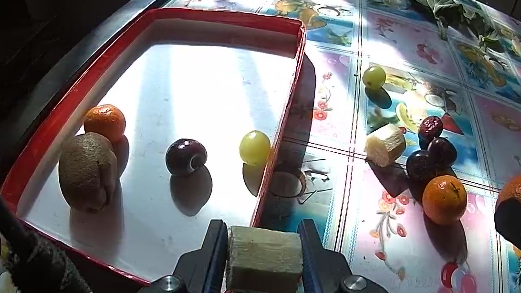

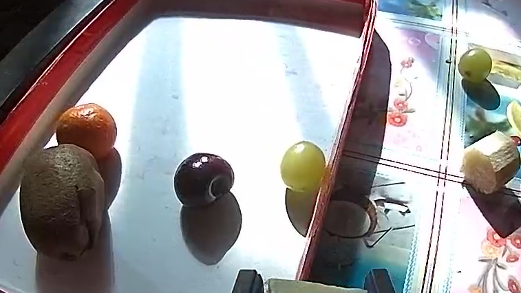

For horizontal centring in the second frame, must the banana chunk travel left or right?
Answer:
left
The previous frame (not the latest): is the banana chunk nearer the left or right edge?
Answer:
right
